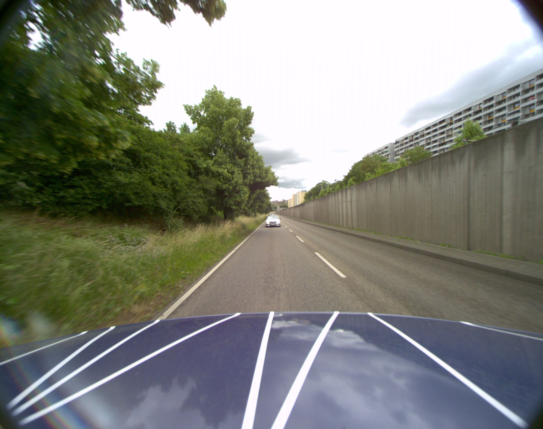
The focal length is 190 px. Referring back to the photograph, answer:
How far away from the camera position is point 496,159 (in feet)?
16.6

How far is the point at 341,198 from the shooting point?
16.7 metres

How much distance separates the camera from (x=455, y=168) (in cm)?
620

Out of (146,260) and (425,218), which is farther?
(425,218)

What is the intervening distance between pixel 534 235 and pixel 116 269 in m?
9.53

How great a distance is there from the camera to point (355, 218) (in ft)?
46.2

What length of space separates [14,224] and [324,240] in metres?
11.6

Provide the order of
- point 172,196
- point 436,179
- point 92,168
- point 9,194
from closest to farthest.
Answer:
point 92,168, point 9,194, point 436,179, point 172,196

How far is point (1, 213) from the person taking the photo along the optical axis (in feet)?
16.8

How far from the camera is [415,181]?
7.92 metres

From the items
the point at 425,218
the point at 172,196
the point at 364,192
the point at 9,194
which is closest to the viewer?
the point at 9,194

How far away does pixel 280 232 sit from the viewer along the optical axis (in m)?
17.2

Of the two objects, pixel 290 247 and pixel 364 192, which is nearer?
pixel 290 247

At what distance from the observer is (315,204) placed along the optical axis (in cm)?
2691

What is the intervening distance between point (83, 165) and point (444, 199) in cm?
966

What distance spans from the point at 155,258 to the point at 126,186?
3085 millimetres

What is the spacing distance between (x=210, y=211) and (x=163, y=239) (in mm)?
7166

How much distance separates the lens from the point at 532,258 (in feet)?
14.7

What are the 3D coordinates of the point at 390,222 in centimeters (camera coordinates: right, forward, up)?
(610, 984, -33)

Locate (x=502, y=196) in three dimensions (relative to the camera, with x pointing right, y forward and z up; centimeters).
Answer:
(602, 500, 53)

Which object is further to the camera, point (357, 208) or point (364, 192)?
point (357, 208)

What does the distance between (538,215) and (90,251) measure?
36.0 ft

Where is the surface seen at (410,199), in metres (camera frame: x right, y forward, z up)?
(6.00, 8.28, 0.76)
